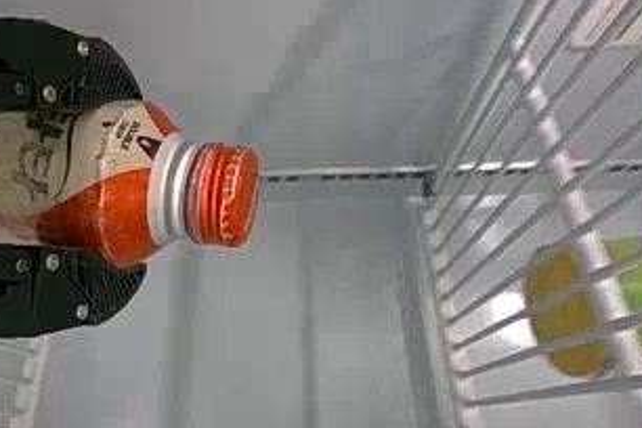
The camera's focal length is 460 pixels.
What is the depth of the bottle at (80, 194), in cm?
14.3
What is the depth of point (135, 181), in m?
0.140
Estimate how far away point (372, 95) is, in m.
0.272
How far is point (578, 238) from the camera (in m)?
0.168
